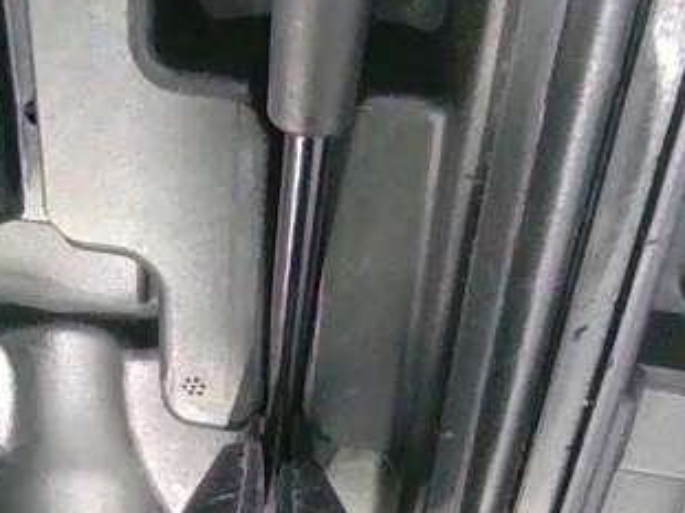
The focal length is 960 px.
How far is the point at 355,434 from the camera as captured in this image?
0.131m

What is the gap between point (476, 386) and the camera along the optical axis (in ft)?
0.392

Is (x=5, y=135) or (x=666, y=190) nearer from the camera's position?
(x=666, y=190)

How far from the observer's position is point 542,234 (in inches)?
4.24

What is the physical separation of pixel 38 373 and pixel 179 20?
0.207ft

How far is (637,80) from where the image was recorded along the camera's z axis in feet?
0.323

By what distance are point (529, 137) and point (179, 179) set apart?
4.2 centimetres

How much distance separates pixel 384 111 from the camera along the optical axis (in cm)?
10.9

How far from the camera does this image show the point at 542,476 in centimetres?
12.5

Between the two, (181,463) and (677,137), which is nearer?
(677,137)

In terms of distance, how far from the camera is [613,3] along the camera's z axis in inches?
3.80

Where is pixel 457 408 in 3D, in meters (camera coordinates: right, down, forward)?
(0.015, 0.020, 0.122)

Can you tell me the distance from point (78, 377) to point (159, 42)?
60mm

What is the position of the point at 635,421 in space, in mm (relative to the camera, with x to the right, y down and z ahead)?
(40, 23, 131)

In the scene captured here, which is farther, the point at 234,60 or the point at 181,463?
the point at 181,463

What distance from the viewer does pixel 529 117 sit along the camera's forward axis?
0.103m

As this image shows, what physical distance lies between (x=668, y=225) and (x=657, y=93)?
1.4 centimetres

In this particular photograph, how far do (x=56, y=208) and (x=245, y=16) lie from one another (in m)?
0.034

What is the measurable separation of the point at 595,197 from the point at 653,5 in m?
0.020

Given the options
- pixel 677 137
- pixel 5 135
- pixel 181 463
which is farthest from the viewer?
pixel 181 463

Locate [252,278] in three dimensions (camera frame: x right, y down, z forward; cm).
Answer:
(-1.2, 0.3, 12.2)

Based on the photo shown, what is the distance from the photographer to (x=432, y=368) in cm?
12.1

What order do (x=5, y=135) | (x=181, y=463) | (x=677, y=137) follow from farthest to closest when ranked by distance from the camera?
(x=181, y=463), (x=5, y=135), (x=677, y=137)
